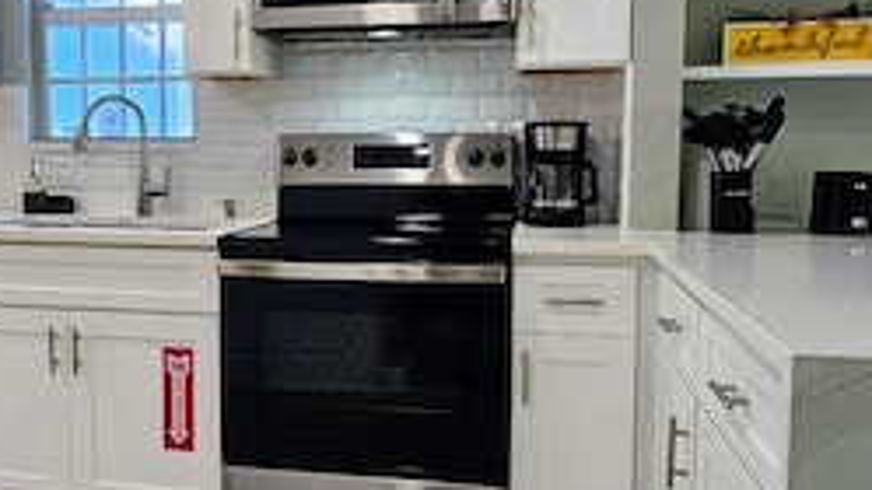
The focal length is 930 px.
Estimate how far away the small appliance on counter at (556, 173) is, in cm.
271.0
